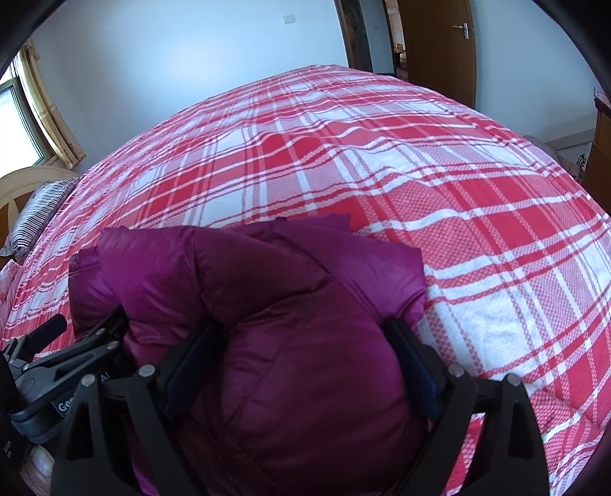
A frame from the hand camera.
[INFO] the spot at (326, 61)/the spot at (475, 335) farther from lens: The spot at (326, 61)
[INFO] the spot at (159, 382) camera distance: 6.1 cm
[INFO] farther target (the spot at (258, 302), the spot at (244, 69)): The spot at (244, 69)
